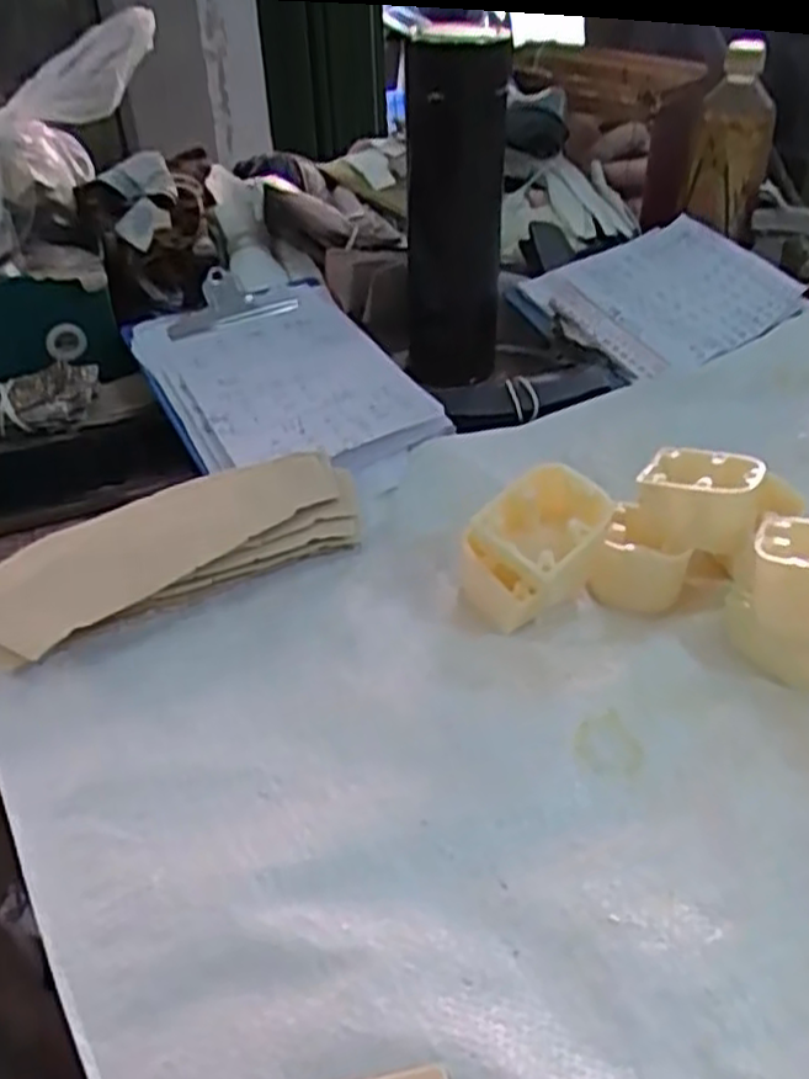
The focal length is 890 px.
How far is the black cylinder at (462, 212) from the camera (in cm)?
60.6
